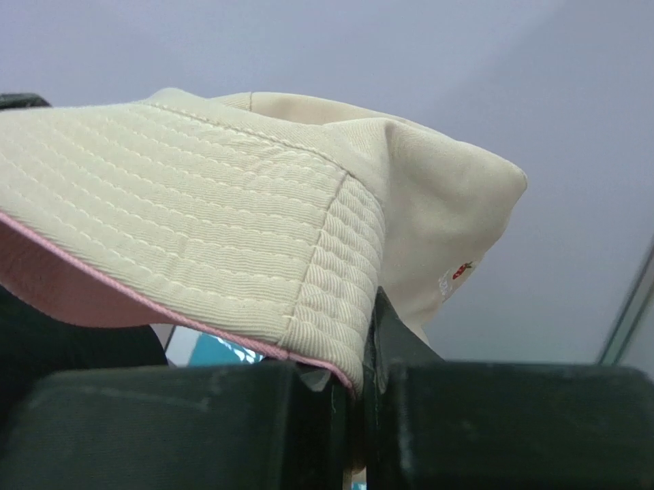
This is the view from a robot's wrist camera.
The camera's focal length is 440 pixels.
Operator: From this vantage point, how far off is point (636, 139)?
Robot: around 0.569 metres
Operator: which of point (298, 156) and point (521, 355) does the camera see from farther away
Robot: point (521, 355)
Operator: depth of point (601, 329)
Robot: around 0.751 metres
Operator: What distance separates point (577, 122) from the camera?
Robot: around 0.565 metres
